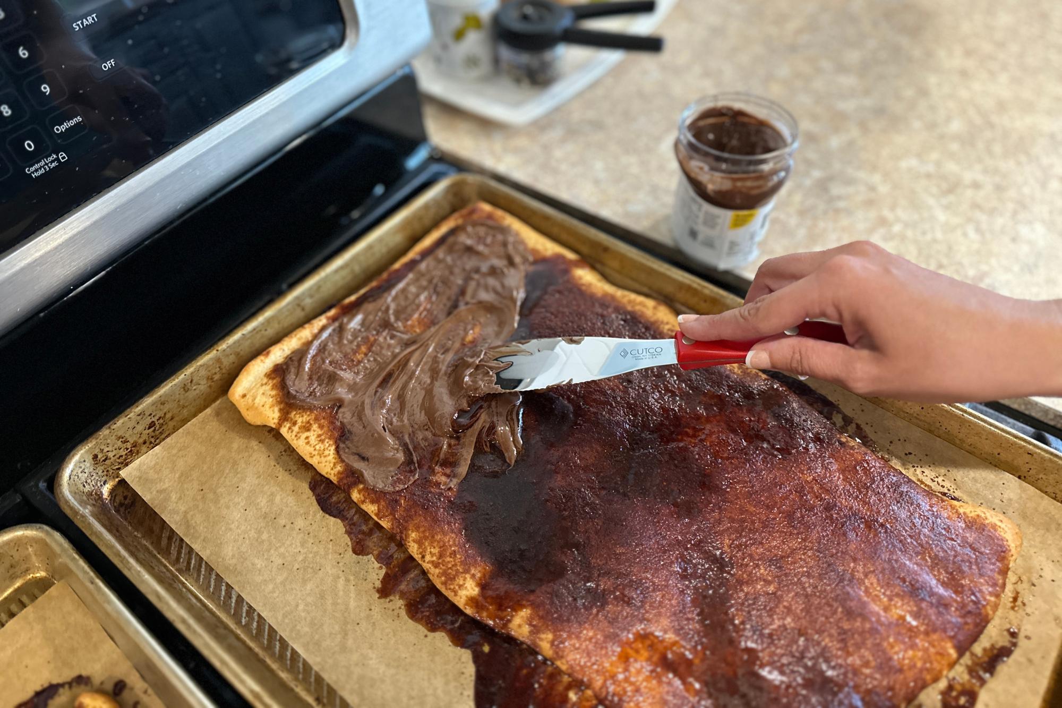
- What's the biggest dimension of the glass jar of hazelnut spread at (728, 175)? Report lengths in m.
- About 0.133 m
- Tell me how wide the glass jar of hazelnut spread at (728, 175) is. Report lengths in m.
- About 0.078 m
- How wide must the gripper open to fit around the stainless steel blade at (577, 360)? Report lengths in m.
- About 0.030 m
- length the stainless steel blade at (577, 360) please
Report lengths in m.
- About 0.116 m
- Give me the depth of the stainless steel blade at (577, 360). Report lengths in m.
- About 0.524 m
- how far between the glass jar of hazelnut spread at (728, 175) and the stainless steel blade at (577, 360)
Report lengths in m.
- About 0.183 m
